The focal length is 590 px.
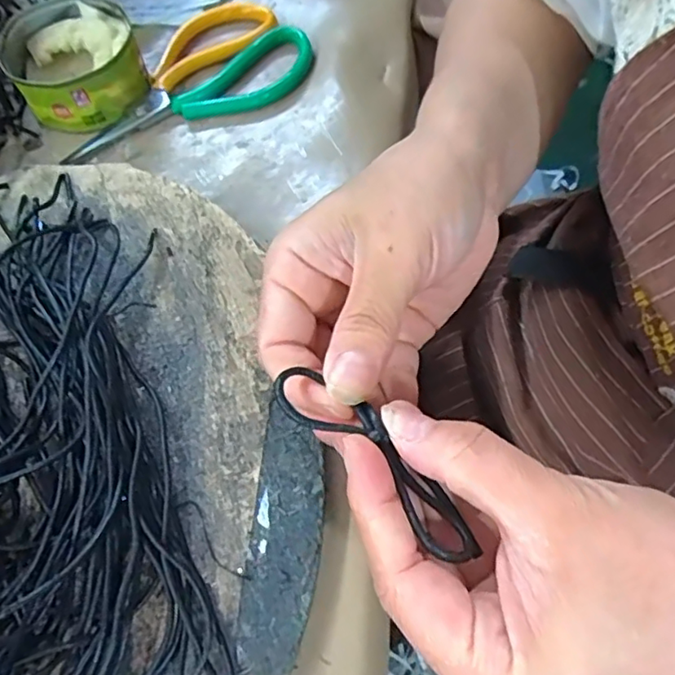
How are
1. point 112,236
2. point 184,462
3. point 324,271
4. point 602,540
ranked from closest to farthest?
point 602,540 → point 324,271 → point 184,462 → point 112,236

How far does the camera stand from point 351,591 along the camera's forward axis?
0.252 m

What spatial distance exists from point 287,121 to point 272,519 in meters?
0.248

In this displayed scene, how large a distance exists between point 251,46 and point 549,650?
1.284 ft

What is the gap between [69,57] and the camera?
1.262ft

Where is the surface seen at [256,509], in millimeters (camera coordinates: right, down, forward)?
(-35, 75, 257)

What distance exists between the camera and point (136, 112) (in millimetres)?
378

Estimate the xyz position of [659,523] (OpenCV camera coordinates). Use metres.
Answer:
(0.080, 0.046, 0.147)

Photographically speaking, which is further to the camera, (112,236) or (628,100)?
(112,236)

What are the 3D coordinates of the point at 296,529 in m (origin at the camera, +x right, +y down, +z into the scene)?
(-0.018, 0.082, 0.253)

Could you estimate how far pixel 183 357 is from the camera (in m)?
0.292

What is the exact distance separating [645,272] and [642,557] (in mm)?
138

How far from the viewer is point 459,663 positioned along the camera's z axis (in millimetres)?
142

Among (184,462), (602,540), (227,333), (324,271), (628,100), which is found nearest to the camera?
(602,540)

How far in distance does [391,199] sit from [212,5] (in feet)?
1.042

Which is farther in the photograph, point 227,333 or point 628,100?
point 227,333

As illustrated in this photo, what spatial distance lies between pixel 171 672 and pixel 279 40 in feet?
1.243

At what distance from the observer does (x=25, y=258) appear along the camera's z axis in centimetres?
30.2

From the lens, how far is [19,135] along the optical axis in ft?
1.245

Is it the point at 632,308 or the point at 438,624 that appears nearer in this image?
the point at 438,624

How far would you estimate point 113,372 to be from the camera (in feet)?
0.913

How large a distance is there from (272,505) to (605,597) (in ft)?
0.492

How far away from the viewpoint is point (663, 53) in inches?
8.49
